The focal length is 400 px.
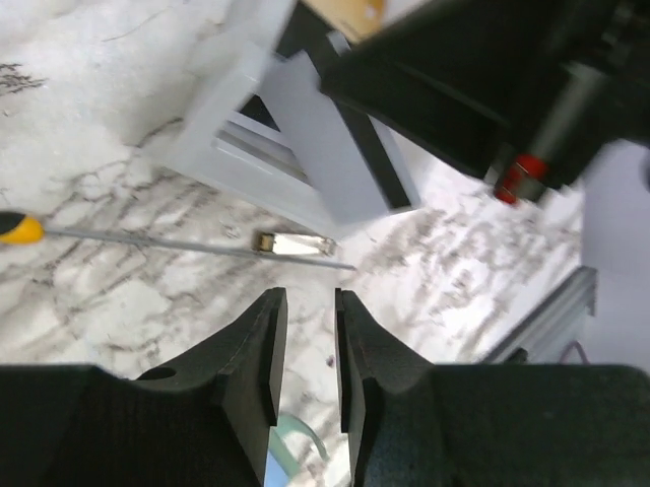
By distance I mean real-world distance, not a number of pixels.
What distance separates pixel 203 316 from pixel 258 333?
0.532 feet

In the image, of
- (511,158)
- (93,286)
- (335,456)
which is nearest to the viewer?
(511,158)

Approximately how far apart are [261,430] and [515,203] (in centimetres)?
10.6

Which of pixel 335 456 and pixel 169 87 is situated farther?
pixel 335 456

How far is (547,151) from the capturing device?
0.12m

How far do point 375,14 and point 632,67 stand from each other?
0.20 m

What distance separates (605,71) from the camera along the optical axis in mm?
100

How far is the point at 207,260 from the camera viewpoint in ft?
0.79

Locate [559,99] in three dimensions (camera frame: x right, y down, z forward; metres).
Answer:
(0.064, -0.041, 0.109)

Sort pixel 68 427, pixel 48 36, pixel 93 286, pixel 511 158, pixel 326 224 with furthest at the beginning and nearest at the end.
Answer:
1. pixel 326 224
2. pixel 93 286
3. pixel 48 36
4. pixel 511 158
5. pixel 68 427

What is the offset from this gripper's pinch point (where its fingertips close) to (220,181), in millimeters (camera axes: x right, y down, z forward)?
(-47, -52, 49)

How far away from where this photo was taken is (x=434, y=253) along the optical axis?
37.3 cm

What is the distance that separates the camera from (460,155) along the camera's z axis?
0.15m

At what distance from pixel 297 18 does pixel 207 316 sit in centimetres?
18.2

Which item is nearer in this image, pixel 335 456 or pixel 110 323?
pixel 110 323

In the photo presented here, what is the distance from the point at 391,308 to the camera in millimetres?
354

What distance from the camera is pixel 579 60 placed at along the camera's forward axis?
0.341 ft

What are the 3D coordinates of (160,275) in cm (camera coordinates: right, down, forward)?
(-9.5, 1.5, 22.4)

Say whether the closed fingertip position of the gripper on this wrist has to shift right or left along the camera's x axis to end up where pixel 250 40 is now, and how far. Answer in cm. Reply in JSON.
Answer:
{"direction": "left", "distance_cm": 2.2}

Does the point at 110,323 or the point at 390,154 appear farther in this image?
the point at 110,323

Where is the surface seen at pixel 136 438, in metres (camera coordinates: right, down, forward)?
(-0.020, 0.020, 0.042)

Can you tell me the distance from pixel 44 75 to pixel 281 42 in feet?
0.38

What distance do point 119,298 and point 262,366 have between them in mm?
151

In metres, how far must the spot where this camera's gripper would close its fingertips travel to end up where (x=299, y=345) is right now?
0.16

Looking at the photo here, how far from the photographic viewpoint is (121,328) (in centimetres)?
21.8

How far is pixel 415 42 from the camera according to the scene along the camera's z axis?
137 mm

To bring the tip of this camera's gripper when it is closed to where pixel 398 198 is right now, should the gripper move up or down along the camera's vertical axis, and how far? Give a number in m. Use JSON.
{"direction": "up", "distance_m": 0.043}
